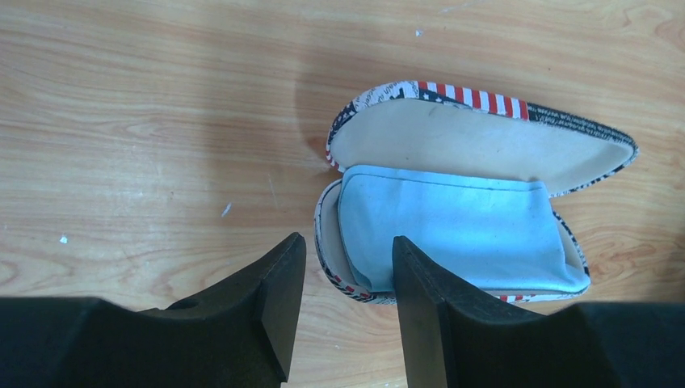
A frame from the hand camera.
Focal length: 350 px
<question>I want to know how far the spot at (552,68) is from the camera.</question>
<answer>20.5 centimeters</answer>
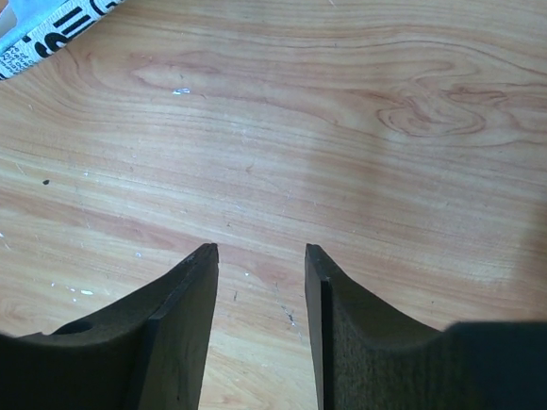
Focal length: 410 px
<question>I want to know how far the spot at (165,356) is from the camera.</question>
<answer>8.1 centimeters</answer>
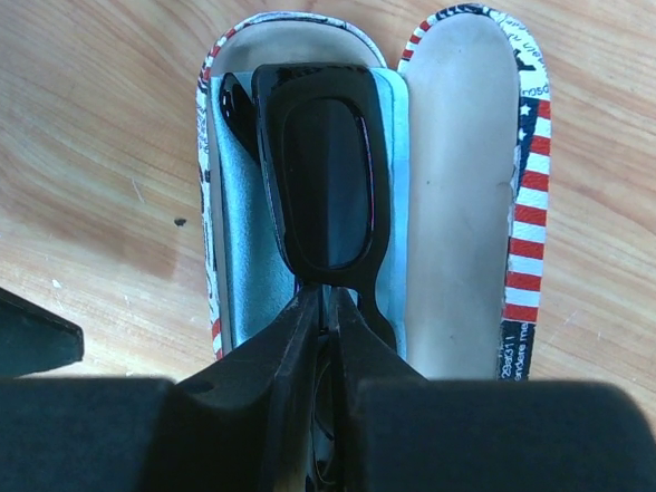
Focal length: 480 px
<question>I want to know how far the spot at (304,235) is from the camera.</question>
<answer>14.3 centimeters</answer>
